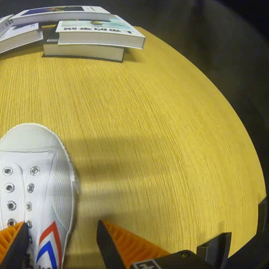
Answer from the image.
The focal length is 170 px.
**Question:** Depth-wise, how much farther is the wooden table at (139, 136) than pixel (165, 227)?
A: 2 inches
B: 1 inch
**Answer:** A

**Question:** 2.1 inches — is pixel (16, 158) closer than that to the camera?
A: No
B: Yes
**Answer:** A

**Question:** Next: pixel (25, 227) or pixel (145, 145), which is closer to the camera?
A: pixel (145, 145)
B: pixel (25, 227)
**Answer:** B

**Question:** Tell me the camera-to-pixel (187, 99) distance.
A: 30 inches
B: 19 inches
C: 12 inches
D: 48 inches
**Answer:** C

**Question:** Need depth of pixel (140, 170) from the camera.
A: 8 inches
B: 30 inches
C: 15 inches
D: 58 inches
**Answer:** A

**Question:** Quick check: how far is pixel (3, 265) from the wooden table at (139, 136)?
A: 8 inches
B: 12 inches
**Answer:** A

